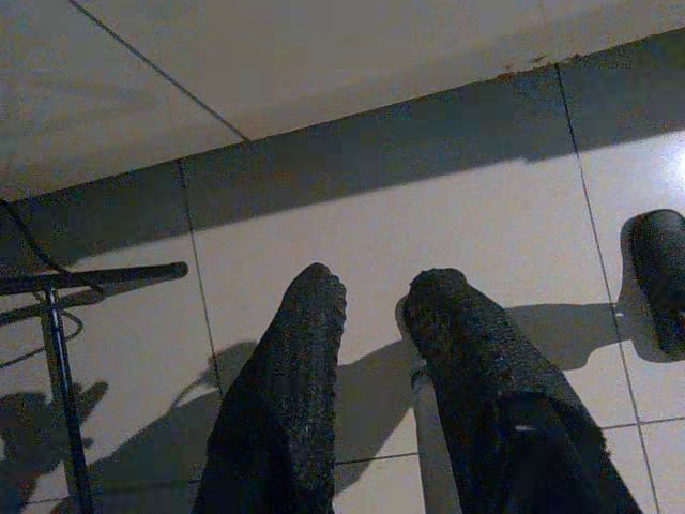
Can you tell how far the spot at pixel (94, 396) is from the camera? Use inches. About 28.4 inches.
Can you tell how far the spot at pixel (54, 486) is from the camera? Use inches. About 29.1 inches.
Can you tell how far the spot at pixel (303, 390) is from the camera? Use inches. About 2.6 inches.
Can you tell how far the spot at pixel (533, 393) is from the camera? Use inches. About 2.4 inches.
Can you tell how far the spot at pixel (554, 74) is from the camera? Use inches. About 23.5 inches.
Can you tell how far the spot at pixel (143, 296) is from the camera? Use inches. About 27.8 inches.
